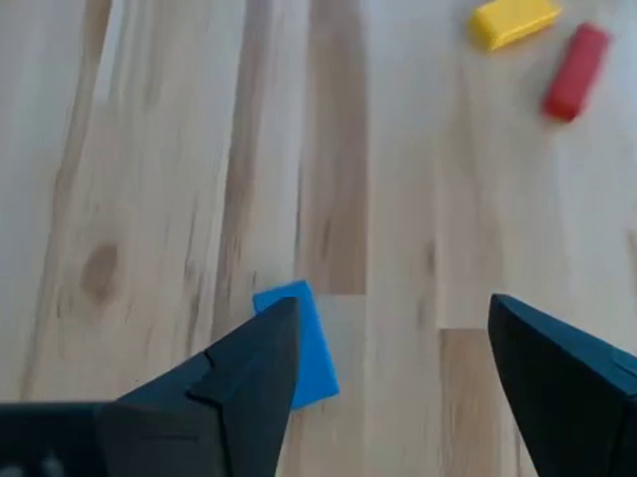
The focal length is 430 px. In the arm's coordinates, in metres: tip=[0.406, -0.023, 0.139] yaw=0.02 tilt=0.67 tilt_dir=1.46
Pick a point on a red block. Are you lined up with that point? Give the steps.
Red block: at (579, 70)
Spot straight below the gripper: (349, 347)
Error right in the image: about 0.160 m
Error up in the image: about 0.191 m
Image right, in the arm's axes = (cos(yaw), sin(yaw)) = (cos(0.02), sin(0.02)) = (1.000, 0.020)
Image up, in the arm's axes = (-sin(yaw), cos(yaw)) = (-0.020, 1.000)
Move = error right * image right + error up * image up = 0.160 * (1.000, 0.020) + 0.191 * (-0.020, 1.000) = (0.156, 0.194) m
New position = tip + move = (0.406, -0.023) + (0.156, 0.194) = (0.562, 0.171) m
Distance to move = sqrt(0.156^2 + 0.194^2) = 0.249 m
Lined up (within 0.02 m)? 0.249 >= 0.02, so no
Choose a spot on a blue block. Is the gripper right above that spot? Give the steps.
Blue block: at (316, 388)
Spot straight below the gripper: (349, 347)
Error right in the image: about -0.019 m
Error up in the image: about -0.023 m
Image right, in the arm's axes = (cos(yaw), sin(yaw)) = (cos(0.02), sin(0.02)) = (1.000, 0.020)
Image up, in the arm's axes = (-sin(yaw), cos(yaw)) = (-0.020, 1.000)
Move = error right * image right + error up * image up = -0.019 * (1.000, 0.020) + (-0.023) * (-0.020, 1.000) = (-0.019, -0.023) m
New position = tip + move = (0.406, -0.023) + (-0.019, -0.023) = (0.387, -0.046) m
Distance to move = sqrt((-0.019)^2 + (-0.023)^2) = 0.030 m
Lined up (within 0.02 m)? 0.030 >= 0.02, so no
